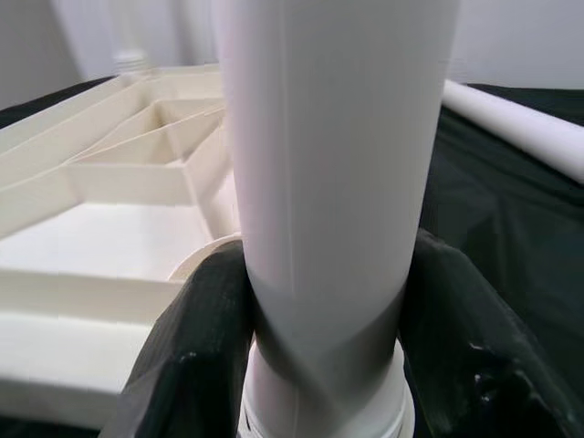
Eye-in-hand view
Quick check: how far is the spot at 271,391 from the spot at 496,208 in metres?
0.229
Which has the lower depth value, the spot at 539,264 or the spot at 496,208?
spot at 539,264
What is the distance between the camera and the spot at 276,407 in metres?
0.082
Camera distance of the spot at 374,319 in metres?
0.068
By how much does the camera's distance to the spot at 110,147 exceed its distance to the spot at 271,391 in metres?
0.242
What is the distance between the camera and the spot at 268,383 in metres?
0.080
